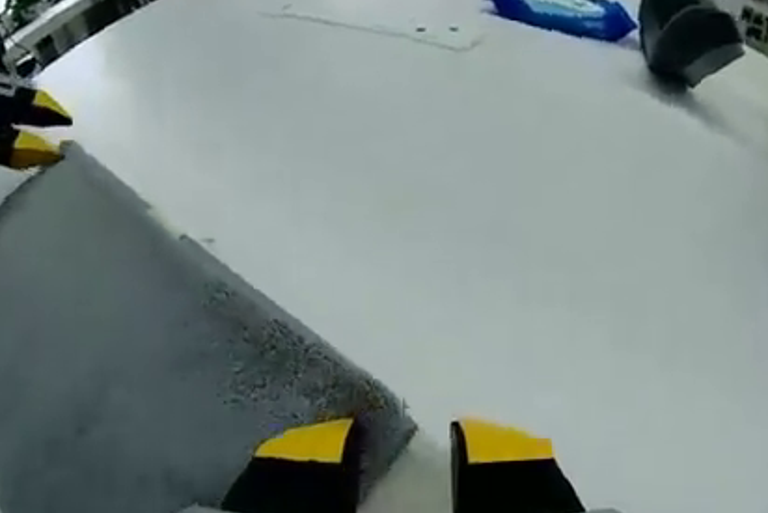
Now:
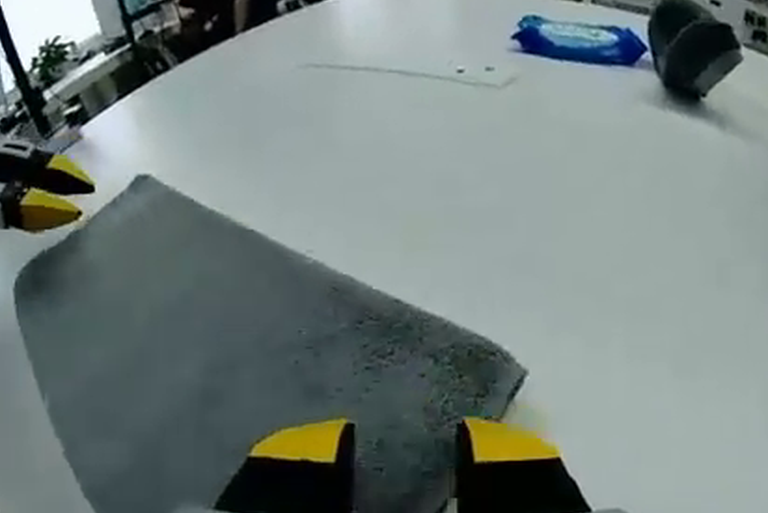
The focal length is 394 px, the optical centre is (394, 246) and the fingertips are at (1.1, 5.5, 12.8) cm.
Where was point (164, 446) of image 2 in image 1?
[78, 446]
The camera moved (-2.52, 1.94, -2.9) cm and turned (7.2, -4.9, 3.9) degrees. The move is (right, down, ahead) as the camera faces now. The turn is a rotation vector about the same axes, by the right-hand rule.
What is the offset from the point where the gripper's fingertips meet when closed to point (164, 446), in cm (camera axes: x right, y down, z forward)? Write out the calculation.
In image 1: (78, 446)
Lens distortion: too large to triangulate
Depth by eye ≈ 14.0 cm
Right of the camera ≈ -10.5 cm
Down from the camera ≈ 9.2 cm
From the fingertips = (right, down, depth) - fingertips = (-10.5, 9.2, 14.0) - (1.1, 5.5, 12.8) = (-11.6, 3.7, 1.2) cm
Between the fingers? no
